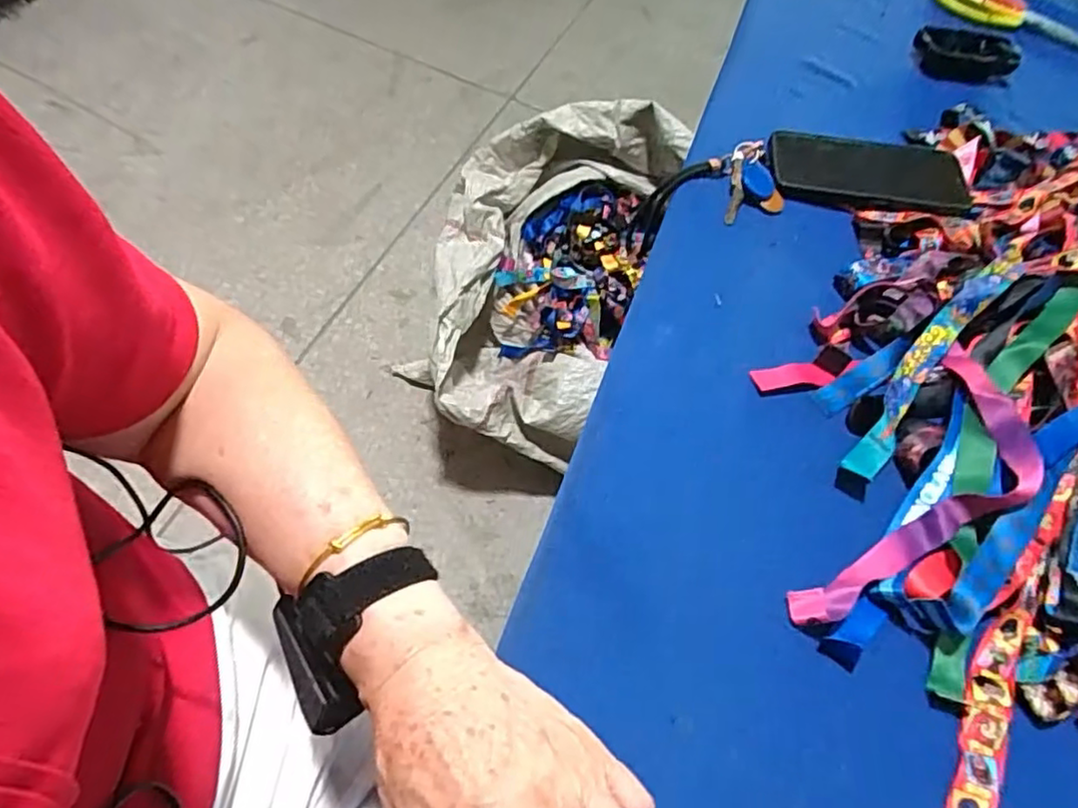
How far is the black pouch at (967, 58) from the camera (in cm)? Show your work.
Edge pixels: (912, 46), (1021, 60)
Physical size ≈ 11.7 cm
Size in the image = √((1021 - 912)² + (60 - 46)²) = 110 px
Focal length ≈ 660 px
Distance = focal length × physical size / size in the image = 660 × 11.7 / 110 = 70.2 cm
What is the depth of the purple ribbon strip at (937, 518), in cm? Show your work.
Edge pixels: (974, 360), (797, 626)
Physical size ≈ 19.2 cm
Size in the image = √((974 - 797)² + (626 - 360)²) = 320 px
Distance = focal length × physical size / size in the image = 660 × 19.2 / 320 = 39.6 cm
